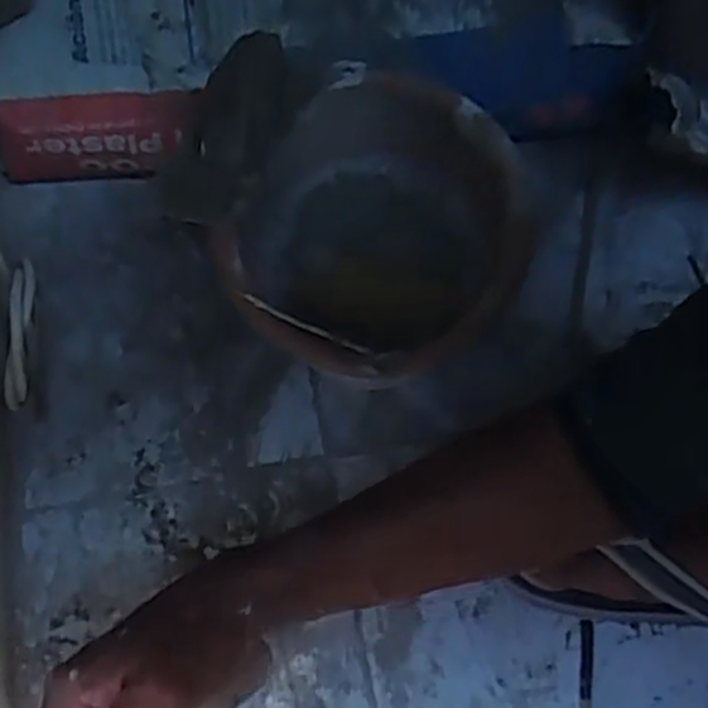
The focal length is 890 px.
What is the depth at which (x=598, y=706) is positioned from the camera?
62.7cm

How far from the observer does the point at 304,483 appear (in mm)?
702

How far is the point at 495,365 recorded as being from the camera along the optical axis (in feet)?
2.396

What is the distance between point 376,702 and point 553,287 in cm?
35.5

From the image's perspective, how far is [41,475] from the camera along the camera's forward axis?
28.25 inches

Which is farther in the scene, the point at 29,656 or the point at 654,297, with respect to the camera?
the point at 654,297

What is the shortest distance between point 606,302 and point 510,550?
13.19 inches

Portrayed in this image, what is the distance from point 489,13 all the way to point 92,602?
55.6 centimetres

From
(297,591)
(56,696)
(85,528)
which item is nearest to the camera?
(56,696)

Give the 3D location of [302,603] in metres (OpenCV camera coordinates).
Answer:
(-0.026, 0.125, 0.448)

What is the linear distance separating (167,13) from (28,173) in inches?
7.58

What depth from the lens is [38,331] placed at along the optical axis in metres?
0.757

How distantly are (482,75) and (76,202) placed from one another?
1.264 feet

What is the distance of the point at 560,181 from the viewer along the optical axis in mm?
742

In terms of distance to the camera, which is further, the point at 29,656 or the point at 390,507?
the point at 29,656

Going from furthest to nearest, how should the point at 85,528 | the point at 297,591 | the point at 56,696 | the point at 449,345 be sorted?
the point at 85,528
the point at 449,345
the point at 297,591
the point at 56,696

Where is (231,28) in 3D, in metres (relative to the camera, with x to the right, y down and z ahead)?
(-0.105, -0.281, 0.756)

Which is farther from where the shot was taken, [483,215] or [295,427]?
[295,427]

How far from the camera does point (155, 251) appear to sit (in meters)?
0.791

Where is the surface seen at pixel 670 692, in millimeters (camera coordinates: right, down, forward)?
(221, 236, 631)

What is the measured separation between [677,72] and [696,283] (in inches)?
6.85

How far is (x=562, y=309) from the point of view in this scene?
742mm

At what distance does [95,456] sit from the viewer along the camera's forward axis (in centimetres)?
72.1
